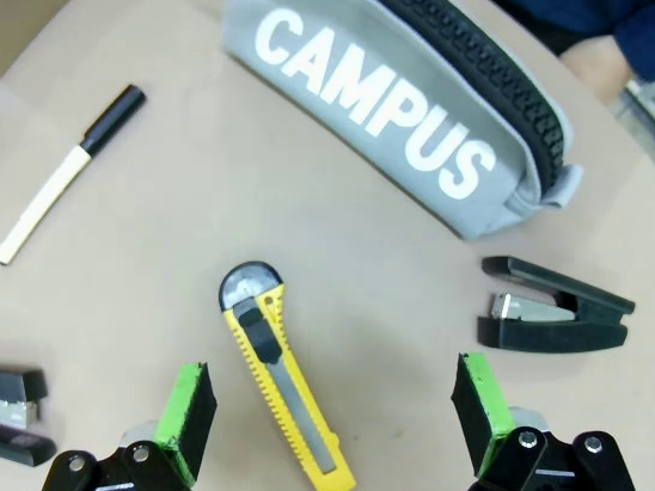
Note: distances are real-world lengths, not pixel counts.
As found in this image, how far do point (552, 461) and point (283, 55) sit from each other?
232 millimetres

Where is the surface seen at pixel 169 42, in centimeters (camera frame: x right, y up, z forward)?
(-10.3, 13.6, 25.4)

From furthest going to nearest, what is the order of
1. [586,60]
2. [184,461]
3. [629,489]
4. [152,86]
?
[586,60] → [152,86] → [184,461] → [629,489]

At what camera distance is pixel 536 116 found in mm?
201

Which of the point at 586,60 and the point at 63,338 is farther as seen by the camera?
the point at 586,60

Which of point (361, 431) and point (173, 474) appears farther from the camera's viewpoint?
point (361, 431)

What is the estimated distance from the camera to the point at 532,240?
0.904 ft

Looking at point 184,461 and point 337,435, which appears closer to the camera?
point 184,461

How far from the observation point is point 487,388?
0.113 metres

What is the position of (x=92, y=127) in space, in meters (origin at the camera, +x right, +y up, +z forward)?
(-0.140, 0.072, 0.228)

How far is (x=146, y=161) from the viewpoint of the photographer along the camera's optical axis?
0.796 ft

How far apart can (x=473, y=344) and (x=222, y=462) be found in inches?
6.66

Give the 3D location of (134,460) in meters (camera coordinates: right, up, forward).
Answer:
(-0.044, -0.050, 0.085)

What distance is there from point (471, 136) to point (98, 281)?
0.742 ft

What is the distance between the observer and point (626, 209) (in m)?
0.296

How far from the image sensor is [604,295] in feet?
0.804

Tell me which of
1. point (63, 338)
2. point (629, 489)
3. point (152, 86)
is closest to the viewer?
point (629, 489)

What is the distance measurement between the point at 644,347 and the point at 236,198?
13.17 inches

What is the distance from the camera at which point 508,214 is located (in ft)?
0.791

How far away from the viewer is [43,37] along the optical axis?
24.0 centimetres

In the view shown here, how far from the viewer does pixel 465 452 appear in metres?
0.249

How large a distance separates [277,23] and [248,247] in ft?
0.425

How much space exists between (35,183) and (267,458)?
22.2cm
